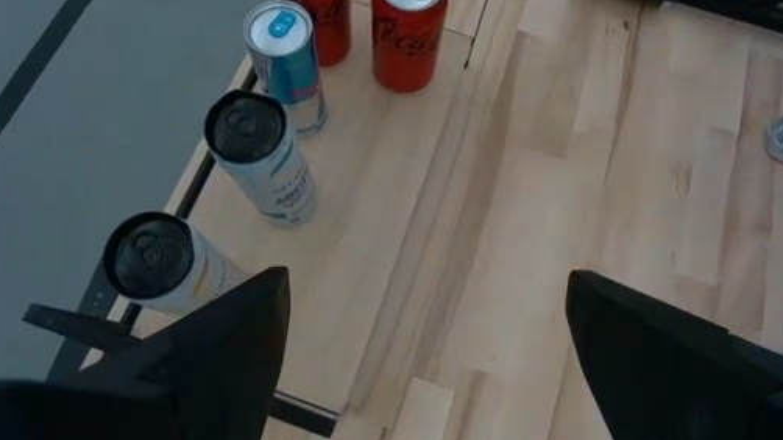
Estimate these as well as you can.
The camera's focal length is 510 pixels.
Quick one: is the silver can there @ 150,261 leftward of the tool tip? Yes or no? Yes
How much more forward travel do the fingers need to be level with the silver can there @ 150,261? Estimated 174 mm.
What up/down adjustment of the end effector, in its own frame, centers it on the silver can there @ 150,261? It's 76 mm down.
